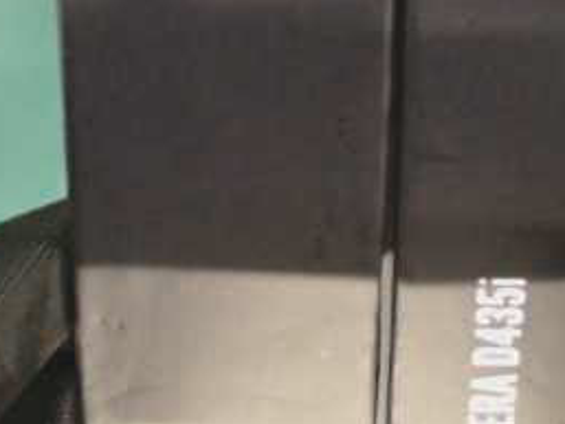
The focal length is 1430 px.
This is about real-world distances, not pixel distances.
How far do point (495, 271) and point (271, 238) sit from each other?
0.78 inches

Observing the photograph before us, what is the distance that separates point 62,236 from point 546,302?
4.6 cm

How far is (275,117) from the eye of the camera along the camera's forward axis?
12.0 cm

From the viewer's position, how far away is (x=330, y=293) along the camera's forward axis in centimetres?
12.7

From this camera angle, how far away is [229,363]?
0.427ft

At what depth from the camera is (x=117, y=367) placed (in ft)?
0.426

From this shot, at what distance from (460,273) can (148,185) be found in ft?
0.093

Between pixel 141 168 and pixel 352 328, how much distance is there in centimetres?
2.4

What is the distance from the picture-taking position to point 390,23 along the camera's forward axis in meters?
0.116

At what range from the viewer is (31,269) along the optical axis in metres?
0.129

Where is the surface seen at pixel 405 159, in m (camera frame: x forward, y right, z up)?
(0.121, 0.010, 0.004)

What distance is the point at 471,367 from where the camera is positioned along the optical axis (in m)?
0.130

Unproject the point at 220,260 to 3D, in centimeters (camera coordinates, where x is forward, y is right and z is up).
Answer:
(12.6, -0.5, -0.4)

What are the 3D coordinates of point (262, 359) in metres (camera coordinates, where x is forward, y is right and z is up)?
(0.130, -0.002, -0.013)

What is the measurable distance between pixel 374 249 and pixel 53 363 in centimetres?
3.6

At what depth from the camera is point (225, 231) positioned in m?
0.125

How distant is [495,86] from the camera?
0.387 feet
